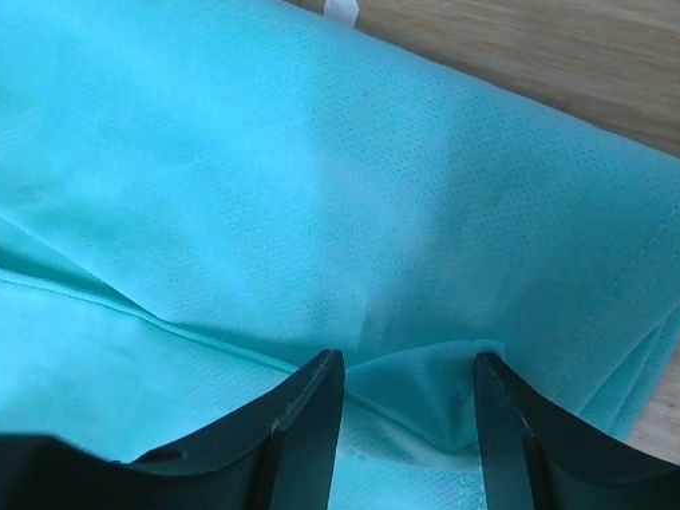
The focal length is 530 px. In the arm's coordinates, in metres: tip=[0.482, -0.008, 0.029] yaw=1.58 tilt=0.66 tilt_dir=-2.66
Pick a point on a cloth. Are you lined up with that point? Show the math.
Cloth: at (236, 186)
Going straight down, the gripper lands at: (405, 362)
Offset right in the picture ~ -0.054 m
Offset up in the picture ~ 0.046 m
Picture right, in the arm's axes = (cos(yaw), sin(yaw)) = (cos(1.58), sin(1.58)) = (-0.009, 1.000)
Picture up, in the arm's axes = (-sin(yaw), cos(yaw)) = (-1.000, -0.009)
Move = offset right * picture right + offset up * picture up = -0.054 * (-0.009, 1.000) + 0.046 * (-1.000, -0.009) = (-0.046, -0.054) m
New position = tip + move = (0.482, -0.008) + (-0.046, -0.054) = (0.436, -0.062) m
Distance to move = sqrt((-0.046)**2 + (-0.054)**2) = 0.071 m
Lined up (within 0.02 m)? 0.071 >= 0.02, so no
